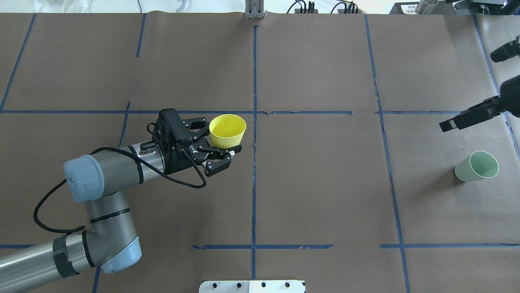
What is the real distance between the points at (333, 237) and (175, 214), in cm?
43.7
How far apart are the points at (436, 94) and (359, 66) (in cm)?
26.4
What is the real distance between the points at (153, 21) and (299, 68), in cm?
55.1
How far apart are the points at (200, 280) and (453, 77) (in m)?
1.00
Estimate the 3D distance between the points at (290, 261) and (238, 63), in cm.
64.4
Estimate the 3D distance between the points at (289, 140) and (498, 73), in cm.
74.8
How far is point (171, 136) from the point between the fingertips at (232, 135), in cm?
19.2
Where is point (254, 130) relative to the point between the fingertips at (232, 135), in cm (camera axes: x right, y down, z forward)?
4.6, -2.4, 20.9
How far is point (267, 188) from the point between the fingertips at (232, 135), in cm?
22.8
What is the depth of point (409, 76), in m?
0.95
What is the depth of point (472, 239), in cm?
76.7
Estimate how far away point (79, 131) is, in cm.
86.5
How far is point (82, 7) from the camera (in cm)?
115.0
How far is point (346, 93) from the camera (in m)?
0.93
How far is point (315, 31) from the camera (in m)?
1.02
